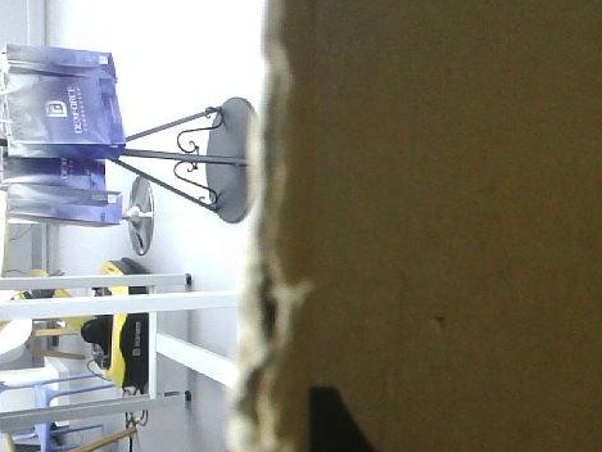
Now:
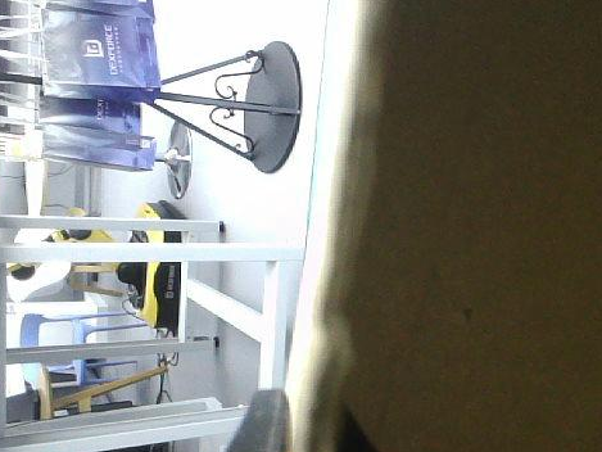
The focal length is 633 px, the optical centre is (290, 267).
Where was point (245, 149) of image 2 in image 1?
[209, 201]
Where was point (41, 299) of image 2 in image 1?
[0, 367]
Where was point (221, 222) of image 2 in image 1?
[188, 274]
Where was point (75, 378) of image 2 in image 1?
[38, 447]
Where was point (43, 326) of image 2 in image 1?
[4, 394]
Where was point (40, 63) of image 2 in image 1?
[3, 125]
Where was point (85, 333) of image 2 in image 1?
[48, 398]
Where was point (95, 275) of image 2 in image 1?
[55, 338]
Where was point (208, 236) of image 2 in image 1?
[175, 288]
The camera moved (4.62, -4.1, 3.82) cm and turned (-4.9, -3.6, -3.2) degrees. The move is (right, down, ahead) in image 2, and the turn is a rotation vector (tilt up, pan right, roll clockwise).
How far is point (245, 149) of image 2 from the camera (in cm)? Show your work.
In image 1: (209, 201)
Lens distortion: small
Corrected for the turn = (209, 201) rotated by (4.9, 3.6, 3.2) degrees = (254, 143)
Disparity in x = 254 - 245 = 9 px, too small to triangulate
Estimated depth ~ 346.1 cm
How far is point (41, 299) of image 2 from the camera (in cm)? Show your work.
In image 1: (0, 367)
Lens distortion: small
Corrected for the turn = (0, 367) rotated by (4.9, 3.6, 3.2) degrees = (46, 296)
Disparity in x = 46 - 41 = 5 px, too small to triangulate
Estimated depth ~ 552.3 cm
